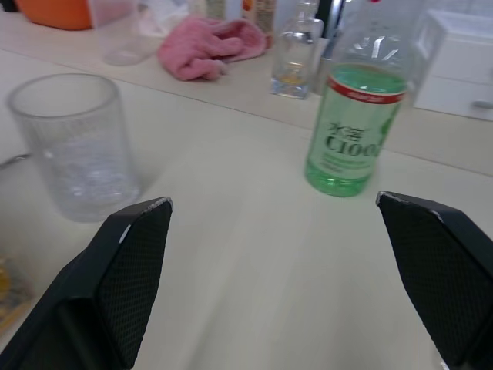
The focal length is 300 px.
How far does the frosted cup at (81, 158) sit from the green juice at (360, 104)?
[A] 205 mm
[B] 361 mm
[A] 205 mm
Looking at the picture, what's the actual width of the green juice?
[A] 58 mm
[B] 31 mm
[A] 58 mm
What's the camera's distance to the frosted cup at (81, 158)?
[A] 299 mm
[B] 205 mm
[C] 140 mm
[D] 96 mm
[B] 205 mm
